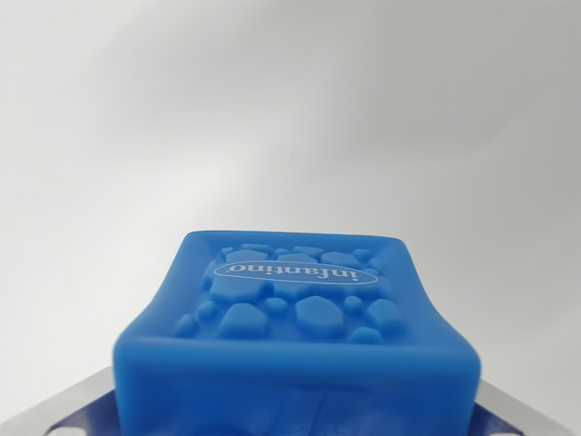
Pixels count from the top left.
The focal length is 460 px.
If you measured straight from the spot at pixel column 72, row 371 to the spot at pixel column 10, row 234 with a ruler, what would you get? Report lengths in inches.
3.2 inches
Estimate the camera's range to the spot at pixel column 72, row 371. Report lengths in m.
0.253 meters
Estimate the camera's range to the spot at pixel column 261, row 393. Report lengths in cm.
7.2 centimeters
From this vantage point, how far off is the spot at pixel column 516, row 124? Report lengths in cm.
21.1 centimeters
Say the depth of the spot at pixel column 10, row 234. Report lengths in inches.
9.1 inches
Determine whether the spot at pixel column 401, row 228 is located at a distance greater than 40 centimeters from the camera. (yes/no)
no
